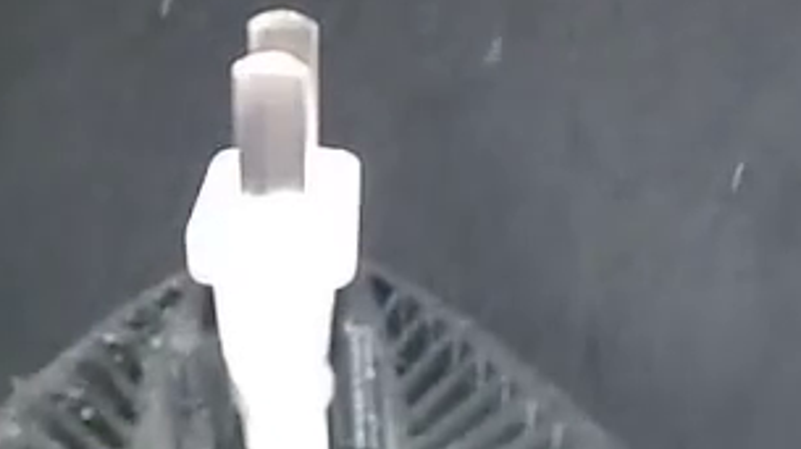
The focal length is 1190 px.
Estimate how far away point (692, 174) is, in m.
0.156
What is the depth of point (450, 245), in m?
0.153
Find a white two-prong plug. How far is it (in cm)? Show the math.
Location: (277, 224)
Edge pixels: (190, 273), (341, 288)
Size in pixels = √((341 - 190)² + (288 - 273)²) = 152 px
Physical size ≈ 1.5 cm
Depth = focal length × physical size / size in pixels = 1190 × 1.5 / 152 = 11.7 cm
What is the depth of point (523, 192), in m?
0.154
